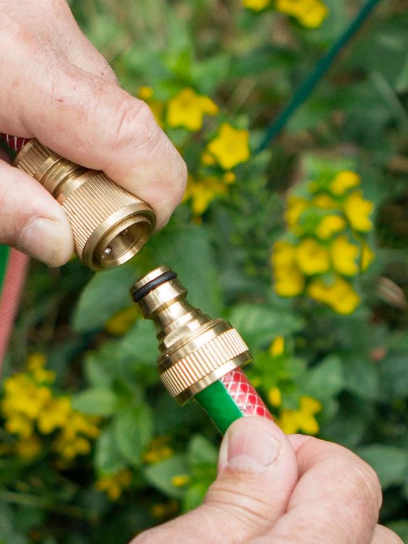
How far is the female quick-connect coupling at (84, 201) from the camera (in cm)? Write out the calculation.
Edge pixels: (15, 159), (139, 251)
Real size ≈ 4.9 cm
Size in the image = √((139 − 15)² + (251 − 159)²) = 154 px
Focal length ≈ 1530 px
Depth = focal length × real size / size in the image = 1530 × 4.9 / 154 = 48.7 cm
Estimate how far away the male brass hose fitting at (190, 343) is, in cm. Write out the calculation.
Edge pixels: (148, 273), (216, 381)
Real size ≈ 4.0 cm
Size in the image = √((216 − 148)² + (381 − 273)²) = 128 px
Depth = focal length × real size / size in the image = 1530 × 4.0 / 128 = 47.8 cm
